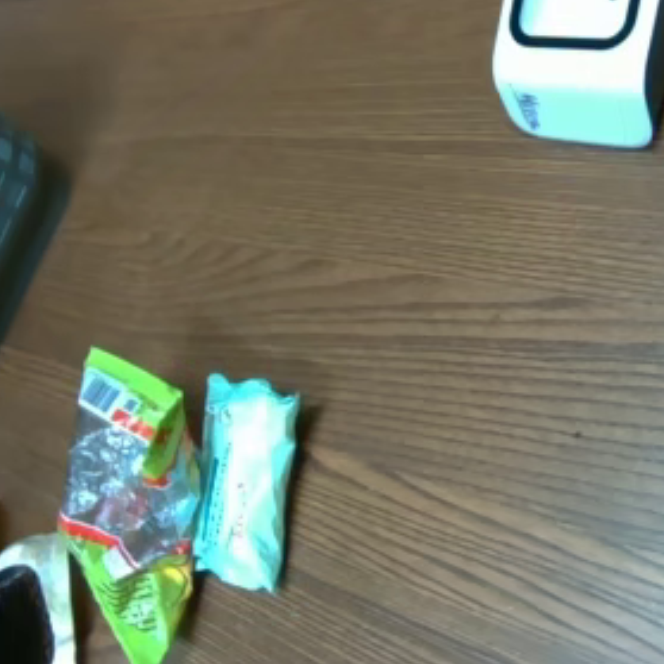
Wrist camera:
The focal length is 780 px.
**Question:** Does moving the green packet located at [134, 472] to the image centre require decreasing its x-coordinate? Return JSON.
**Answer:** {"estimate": "no"}

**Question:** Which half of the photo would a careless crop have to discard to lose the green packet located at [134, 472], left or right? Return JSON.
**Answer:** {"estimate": "left"}

